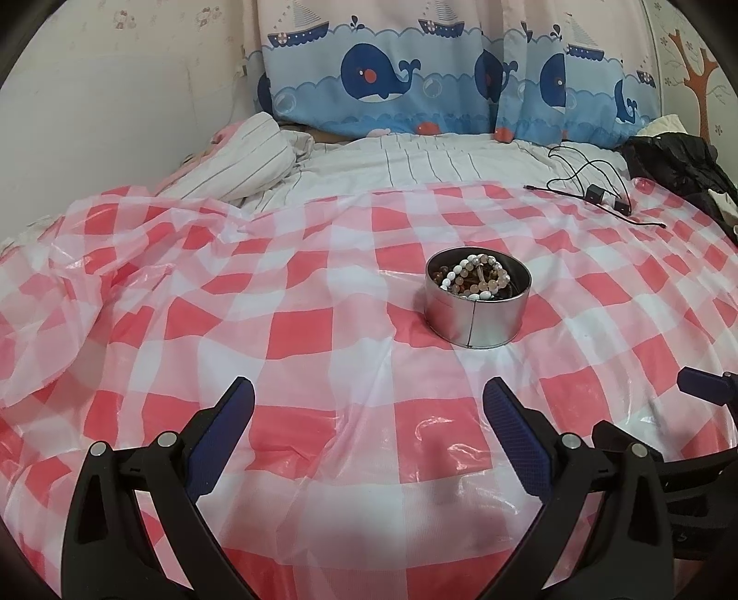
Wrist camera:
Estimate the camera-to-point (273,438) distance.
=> 0.159 m
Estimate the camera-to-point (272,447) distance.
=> 0.155 m
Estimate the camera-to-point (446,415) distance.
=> 0.170 m
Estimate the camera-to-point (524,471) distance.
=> 0.070 m
